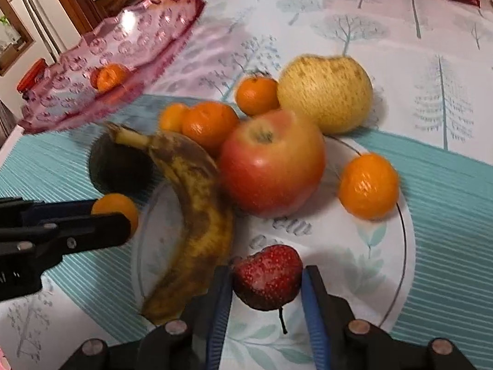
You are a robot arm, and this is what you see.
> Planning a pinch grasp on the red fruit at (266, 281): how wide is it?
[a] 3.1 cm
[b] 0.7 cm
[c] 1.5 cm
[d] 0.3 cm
a
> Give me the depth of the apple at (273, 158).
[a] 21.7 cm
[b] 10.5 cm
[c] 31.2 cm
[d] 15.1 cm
d
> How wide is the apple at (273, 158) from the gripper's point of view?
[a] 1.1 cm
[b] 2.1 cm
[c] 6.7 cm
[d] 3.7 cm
c
